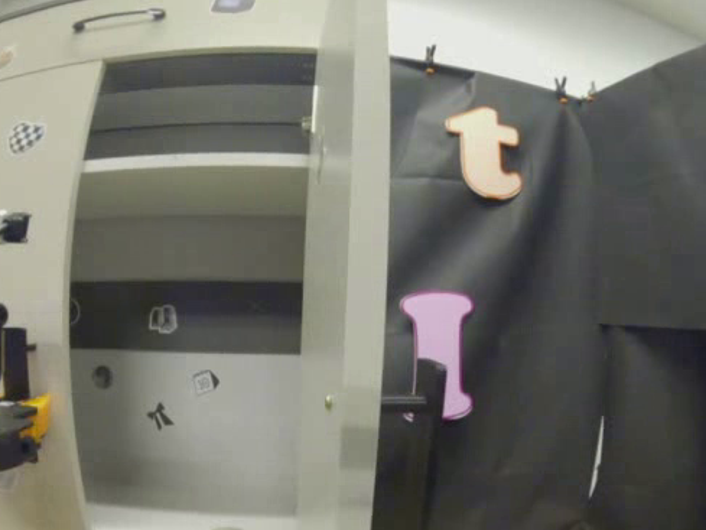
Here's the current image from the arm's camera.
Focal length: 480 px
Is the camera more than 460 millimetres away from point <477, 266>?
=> Yes
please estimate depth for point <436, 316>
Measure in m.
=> Roughly 1.021 metres.
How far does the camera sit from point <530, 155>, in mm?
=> Somewhere near 1156 millimetres.
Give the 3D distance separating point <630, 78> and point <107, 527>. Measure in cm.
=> Best guess: 153.3 centimetres.
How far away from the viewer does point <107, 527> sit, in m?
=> It's about 0.418 metres away.
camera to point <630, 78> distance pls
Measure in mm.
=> Point <630, 78> sits about 1000 millimetres away.
